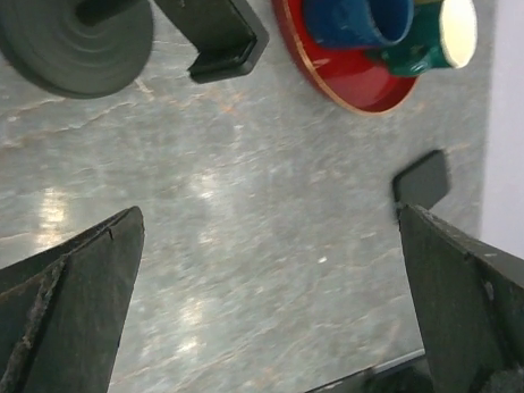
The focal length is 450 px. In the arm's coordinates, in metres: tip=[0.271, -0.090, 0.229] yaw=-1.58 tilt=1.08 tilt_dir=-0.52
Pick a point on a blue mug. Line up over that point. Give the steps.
Blue mug: at (358, 3)
Where the gripper would land: (64, 186)
Gap right in the picture ≈ 0.234 m
Gap up in the picture ≈ 0.160 m
Picture right, in the arm's axes = (cos(yaw), sin(yaw)) = (cos(-1.58), sin(-1.58)) = (-0.009, -1.000)
Picture up, in the arm's axes = (-sin(yaw), cos(yaw)) = (1.000, -0.009)
Move = gap right · picture right + gap up · picture up = 0.234 · (-0.009, -1.000) + 0.160 · (1.000, -0.009) = (0.158, -0.235) m
Goal = tip + move = (0.271, -0.090) + (0.158, -0.235) = (0.429, -0.325) m
Distance to move = √(0.158² + (-0.235)²) = 0.283 m
Lined up before the move (within 0.02 m)? 0.283 ≥ 0.02, so no
